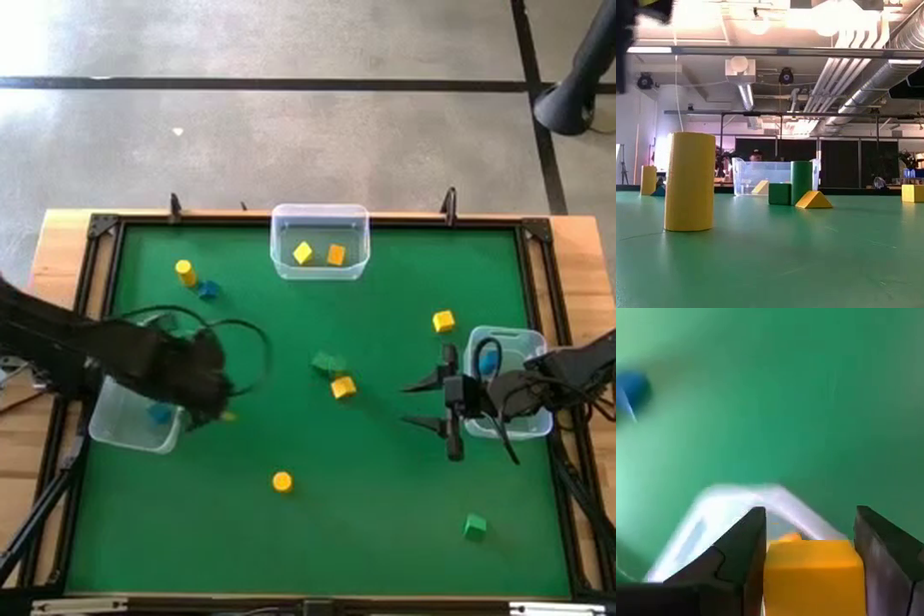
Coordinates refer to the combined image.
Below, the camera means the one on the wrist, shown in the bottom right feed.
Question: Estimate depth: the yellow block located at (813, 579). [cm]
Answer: Roughly 8.5 cm.

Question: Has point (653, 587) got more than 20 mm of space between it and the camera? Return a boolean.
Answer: true

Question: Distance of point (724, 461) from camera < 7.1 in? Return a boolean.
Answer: false

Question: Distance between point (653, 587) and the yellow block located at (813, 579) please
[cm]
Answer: approx 5.8 cm

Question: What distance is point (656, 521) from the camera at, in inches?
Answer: 12.0 in or so.

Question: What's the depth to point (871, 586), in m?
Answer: It's 0.082 m away.

